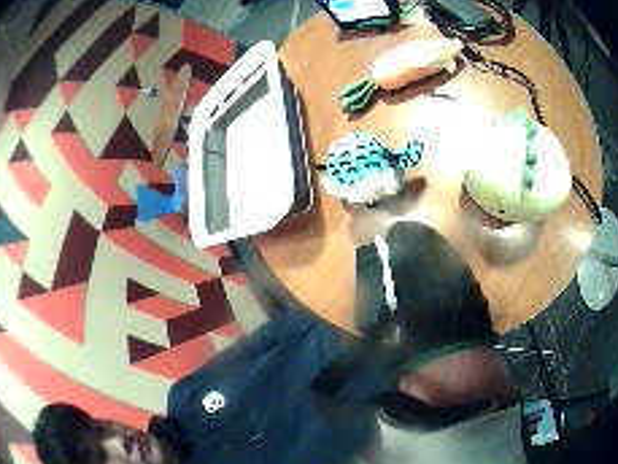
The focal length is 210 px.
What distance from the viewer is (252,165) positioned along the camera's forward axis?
42.9cm

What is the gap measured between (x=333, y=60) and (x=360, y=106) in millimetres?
157

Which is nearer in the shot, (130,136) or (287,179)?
(287,179)

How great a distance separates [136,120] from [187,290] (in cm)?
183.1

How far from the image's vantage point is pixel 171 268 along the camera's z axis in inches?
63.09

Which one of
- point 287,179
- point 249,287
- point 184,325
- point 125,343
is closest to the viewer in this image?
point 287,179

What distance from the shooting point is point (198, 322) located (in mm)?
1284

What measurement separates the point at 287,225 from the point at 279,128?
19.5 cm

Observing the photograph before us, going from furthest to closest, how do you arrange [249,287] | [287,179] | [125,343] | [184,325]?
[249,287]
[184,325]
[125,343]
[287,179]

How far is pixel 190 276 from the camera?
5.390 feet

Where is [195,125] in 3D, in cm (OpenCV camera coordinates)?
(-27.9, -26.9, 44.6)

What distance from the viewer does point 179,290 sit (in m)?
1.463

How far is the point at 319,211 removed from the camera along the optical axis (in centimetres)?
37.6

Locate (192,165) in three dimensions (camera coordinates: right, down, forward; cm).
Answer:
(-27.5, -16.1, 44.7)

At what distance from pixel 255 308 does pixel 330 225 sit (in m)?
1.530

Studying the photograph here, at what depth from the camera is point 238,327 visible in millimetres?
1396

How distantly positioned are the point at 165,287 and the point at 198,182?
1.422m

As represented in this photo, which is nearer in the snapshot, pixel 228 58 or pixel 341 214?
pixel 341 214

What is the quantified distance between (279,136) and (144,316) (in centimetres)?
151.8

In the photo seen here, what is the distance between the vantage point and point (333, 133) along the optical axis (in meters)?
0.368

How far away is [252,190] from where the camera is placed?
429 mm

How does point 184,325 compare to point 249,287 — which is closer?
point 184,325

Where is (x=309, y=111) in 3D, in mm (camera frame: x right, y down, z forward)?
(1, -250, 401)
